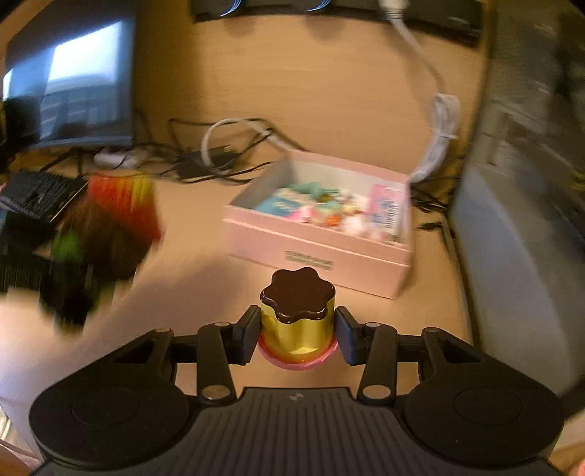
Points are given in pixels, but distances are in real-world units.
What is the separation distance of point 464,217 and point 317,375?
26.6 centimetres

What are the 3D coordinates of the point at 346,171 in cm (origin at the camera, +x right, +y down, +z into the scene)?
(9.3, -12.5, 39.9)

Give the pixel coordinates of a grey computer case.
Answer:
(519, 227)

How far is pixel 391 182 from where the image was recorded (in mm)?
377

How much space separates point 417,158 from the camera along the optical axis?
0.399 meters

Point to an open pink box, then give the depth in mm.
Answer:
[318, 223], 270 mm

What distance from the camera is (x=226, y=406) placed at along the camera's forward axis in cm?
5.4

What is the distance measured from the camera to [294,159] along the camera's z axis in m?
0.417

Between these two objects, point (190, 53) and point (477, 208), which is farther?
point (190, 53)

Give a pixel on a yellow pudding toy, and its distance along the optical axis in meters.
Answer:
(297, 319), 0.111 meters

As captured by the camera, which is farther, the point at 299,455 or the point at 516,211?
the point at 516,211

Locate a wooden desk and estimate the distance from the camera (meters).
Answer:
(190,278), 0.290 meters

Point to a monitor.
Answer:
(70, 81)

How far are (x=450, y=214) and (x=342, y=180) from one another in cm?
17.3

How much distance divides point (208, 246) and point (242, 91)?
298mm

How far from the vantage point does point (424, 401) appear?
0.051m

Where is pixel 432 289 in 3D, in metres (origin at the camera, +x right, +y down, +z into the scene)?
(0.172, 0.041, 0.287)

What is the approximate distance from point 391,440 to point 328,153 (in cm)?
46.5

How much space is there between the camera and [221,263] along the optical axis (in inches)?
12.23

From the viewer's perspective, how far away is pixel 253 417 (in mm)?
50

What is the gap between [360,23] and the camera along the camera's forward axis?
0.296 m

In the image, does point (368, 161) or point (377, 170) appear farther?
point (368, 161)
